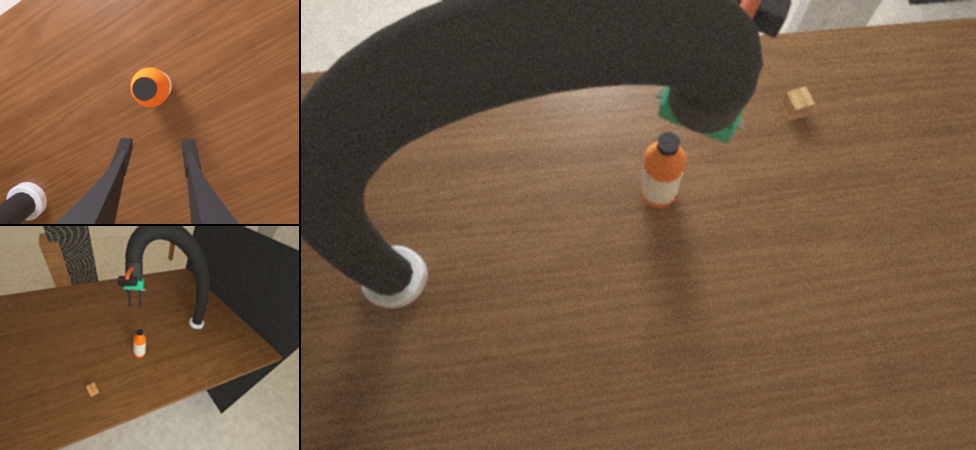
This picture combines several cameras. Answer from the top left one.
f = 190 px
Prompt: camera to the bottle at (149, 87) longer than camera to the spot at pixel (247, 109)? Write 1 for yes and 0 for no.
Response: 0

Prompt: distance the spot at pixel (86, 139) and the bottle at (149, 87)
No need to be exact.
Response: The distance is about 0.27 metres.

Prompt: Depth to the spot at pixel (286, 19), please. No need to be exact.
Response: Approximately 0.34 metres.

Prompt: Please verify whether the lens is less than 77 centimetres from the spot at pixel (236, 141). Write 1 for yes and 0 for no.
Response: 1

